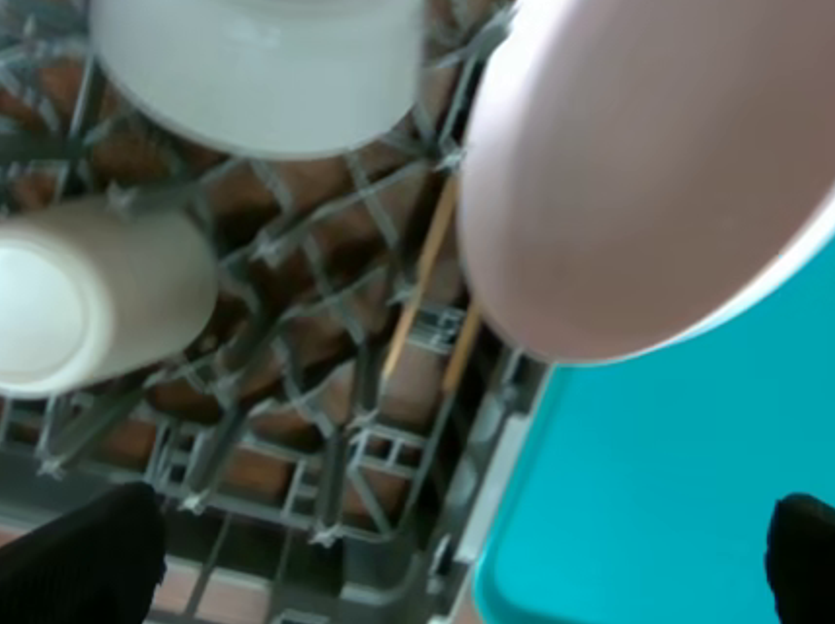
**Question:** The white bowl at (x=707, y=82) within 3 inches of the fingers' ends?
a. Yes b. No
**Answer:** b

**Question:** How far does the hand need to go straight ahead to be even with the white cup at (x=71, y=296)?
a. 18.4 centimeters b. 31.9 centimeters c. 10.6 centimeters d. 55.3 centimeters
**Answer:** c

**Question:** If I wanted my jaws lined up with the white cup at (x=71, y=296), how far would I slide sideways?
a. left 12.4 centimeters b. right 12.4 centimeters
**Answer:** a

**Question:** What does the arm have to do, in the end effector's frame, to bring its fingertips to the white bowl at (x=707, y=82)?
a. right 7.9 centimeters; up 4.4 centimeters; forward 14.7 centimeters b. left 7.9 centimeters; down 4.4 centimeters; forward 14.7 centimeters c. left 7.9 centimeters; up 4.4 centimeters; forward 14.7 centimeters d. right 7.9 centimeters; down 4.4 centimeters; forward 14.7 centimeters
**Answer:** a

